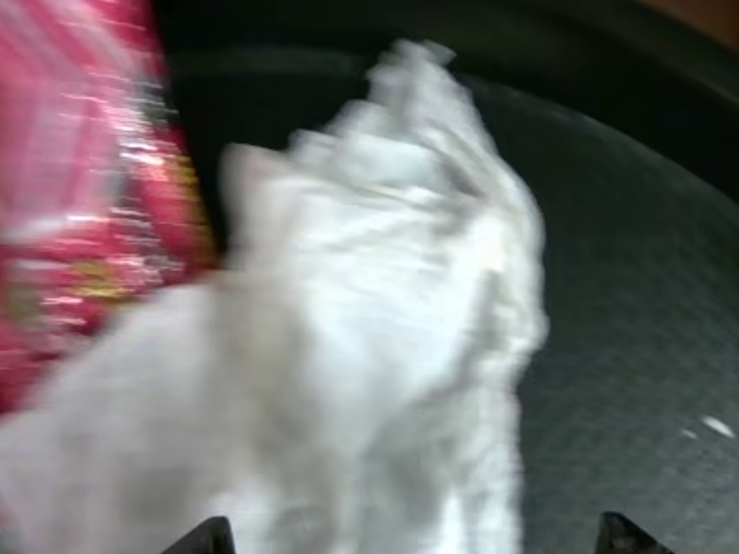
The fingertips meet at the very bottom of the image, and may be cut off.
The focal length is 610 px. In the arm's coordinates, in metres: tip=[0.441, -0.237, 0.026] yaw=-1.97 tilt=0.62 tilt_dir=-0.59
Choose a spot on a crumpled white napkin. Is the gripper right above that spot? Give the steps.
Crumpled white napkin: at (364, 372)
Spot straight below the gripper: (398, 525)
Error right in the picture ≈ -0.008 m
Error up in the picture ≈ 0.028 m
Picture right, in the arm's axes = (cos(yaw), sin(yaw)) = (cos(-1.97), sin(-1.97)) = (-0.389, -0.921)
Picture up, in the arm's axes = (-sin(yaw), cos(yaw)) = (0.921, -0.389)
Move = error right × picture right + error up × picture up = -0.008 × (-0.389, -0.921) + 0.028 × (0.921, -0.389) = (0.029, -0.004) m
Target = tip + move = (0.441, -0.237) + (0.029, -0.004) = (0.470, -0.241) m
Length of the move = √(0.029² + (-0.004)²) = 0.029 m
Lined up (within 0.02 m)? 0.029 ≥ 0.02, so no
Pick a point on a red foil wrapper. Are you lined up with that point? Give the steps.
Red foil wrapper: at (10, 221)
Spot straight below the gripper: (398, 525)
Error right in the picture ≈ -0.069 m
Error up in the picture ≈ 0.052 m
Picture right, in the arm's axes = (cos(yaw), sin(yaw)) = (cos(-1.97), sin(-1.97)) = (-0.389, -0.921)
Picture up, in the arm's axes = (-sin(yaw), cos(yaw)) = (0.921, -0.389)
Move = error right × picture right + error up × picture up = -0.069 × (-0.389, -0.921) + 0.052 × (0.921, -0.389) = (0.075, 0.043) m
Target = tip + move = (0.441, -0.237) + (0.075, 0.043) = (0.516, -0.194) m
Length of the move = √(0.075² + 0.043²) = 0.086 m
Lined up (within 0.02 m)? 0.086 ≥ 0.02, so no
